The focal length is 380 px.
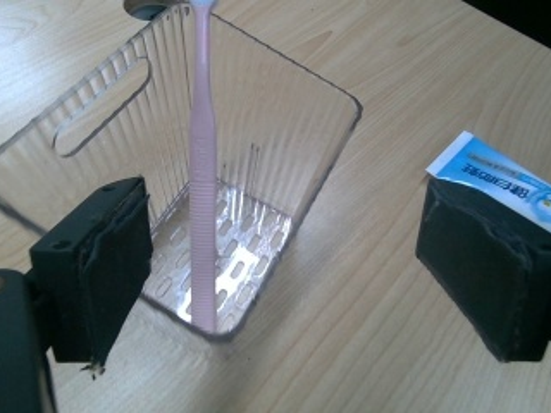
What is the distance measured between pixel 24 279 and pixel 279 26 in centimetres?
32.5

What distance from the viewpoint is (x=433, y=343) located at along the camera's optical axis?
0.22m

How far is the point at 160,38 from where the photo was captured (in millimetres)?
152

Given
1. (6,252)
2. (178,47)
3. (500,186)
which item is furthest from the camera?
(500,186)

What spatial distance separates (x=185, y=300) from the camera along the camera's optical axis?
20.8 cm

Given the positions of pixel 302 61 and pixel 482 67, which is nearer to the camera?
pixel 302 61

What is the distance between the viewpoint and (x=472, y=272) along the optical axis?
0.282 ft

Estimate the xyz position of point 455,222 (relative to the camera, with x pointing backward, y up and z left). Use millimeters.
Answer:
(-91, -4, -43)

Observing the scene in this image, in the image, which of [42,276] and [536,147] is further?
[536,147]

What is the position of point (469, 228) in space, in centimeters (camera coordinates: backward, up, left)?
(-8.7, -0.5, -4.4)

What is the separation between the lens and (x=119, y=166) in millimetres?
165

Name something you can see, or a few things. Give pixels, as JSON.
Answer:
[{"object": "pink toothbrush", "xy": [204, 172]}]

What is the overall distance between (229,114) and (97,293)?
0.14m

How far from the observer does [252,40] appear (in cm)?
15.2

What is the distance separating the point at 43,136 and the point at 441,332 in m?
0.22

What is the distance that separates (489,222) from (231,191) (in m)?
0.18

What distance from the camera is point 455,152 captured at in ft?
0.91

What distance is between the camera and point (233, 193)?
245 mm
